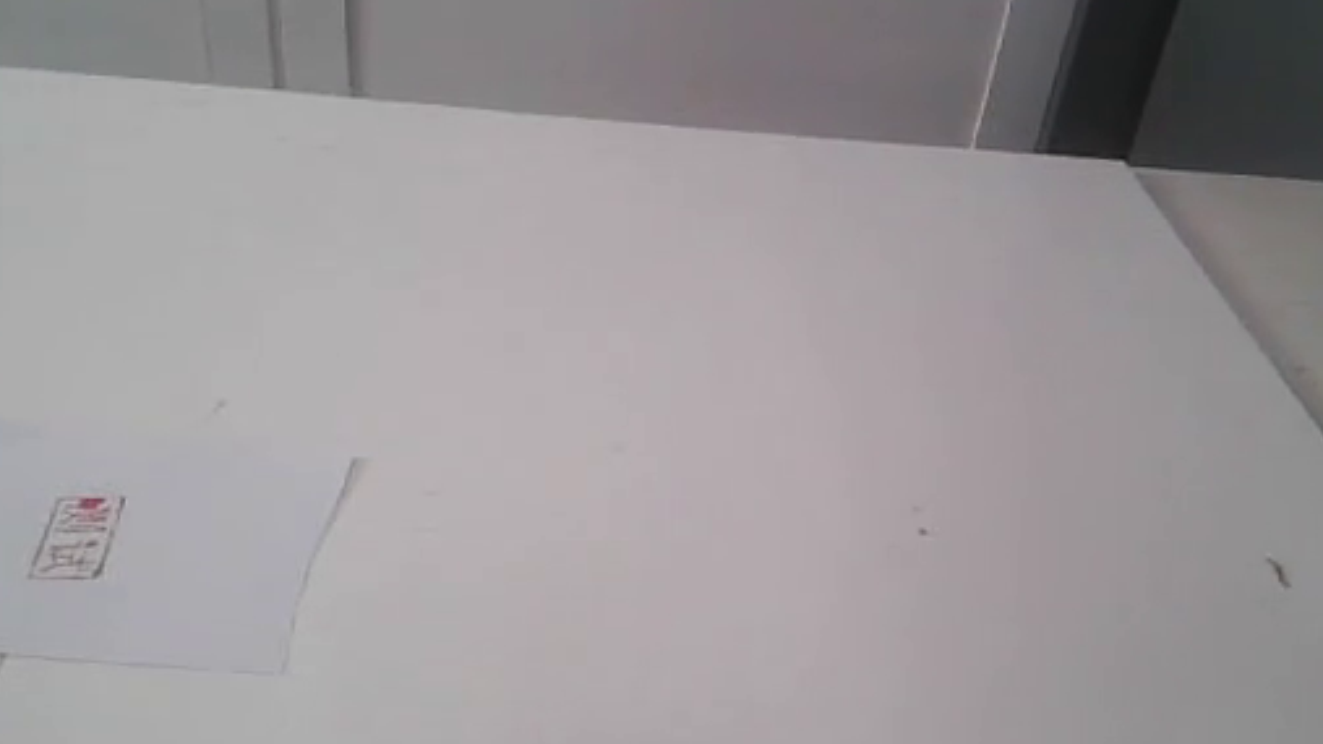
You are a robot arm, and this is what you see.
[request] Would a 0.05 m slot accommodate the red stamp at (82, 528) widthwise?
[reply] Yes
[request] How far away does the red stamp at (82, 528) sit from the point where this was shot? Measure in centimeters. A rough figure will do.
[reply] 38
